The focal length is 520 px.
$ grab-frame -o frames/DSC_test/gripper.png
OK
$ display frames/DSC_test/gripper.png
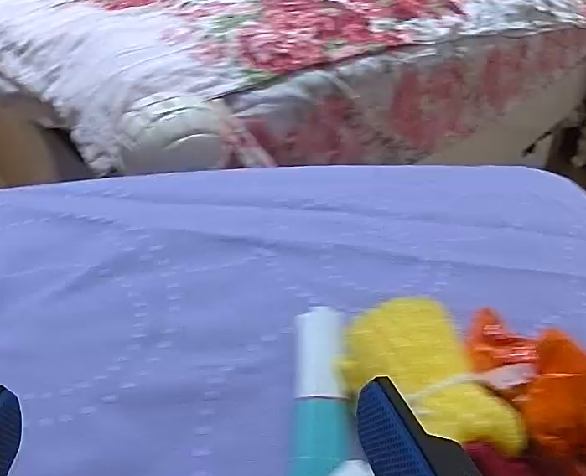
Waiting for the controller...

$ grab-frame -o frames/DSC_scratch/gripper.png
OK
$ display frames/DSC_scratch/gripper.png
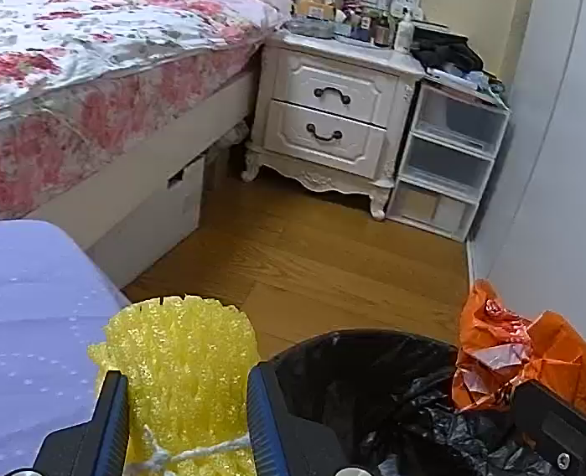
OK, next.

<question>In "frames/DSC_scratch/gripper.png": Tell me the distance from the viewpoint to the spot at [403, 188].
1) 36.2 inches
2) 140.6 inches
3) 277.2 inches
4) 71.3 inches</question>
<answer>4) 71.3 inches</answer>
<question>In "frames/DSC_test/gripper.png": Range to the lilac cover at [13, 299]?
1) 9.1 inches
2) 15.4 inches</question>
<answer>1) 9.1 inches</answer>
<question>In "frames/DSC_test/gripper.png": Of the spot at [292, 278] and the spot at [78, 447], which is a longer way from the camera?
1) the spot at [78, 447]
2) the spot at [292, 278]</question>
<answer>2) the spot at [292, 278]</answer>
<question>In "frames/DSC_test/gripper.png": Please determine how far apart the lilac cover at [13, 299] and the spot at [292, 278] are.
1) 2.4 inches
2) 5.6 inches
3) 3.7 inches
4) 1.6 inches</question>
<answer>2) 5.6 inches</answer>
